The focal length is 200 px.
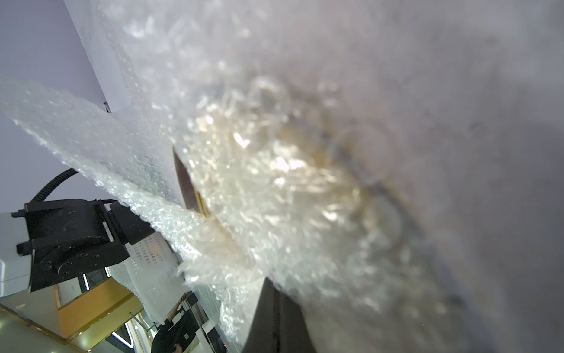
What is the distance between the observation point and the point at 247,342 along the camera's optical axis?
61 millimetres

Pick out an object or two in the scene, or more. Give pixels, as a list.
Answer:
- plate (304, 181)
- bunched wrap (99, 135)

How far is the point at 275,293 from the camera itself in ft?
0.264

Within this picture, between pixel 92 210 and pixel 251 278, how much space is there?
259 millimetres

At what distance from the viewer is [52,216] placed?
21.2cm

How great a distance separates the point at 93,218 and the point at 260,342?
28.3cm

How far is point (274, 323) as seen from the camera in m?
0.068

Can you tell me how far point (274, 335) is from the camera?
0.064 meters

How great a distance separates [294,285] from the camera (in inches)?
3.06

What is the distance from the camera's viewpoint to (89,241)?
22.3 centimetres

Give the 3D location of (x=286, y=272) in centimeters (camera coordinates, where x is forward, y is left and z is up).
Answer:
(8.0, -0.2, -3.5)

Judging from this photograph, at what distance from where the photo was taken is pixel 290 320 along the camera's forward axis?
6.9 cm

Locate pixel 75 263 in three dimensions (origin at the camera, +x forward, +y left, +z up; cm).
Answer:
(21.9, 22.8, -8.9)
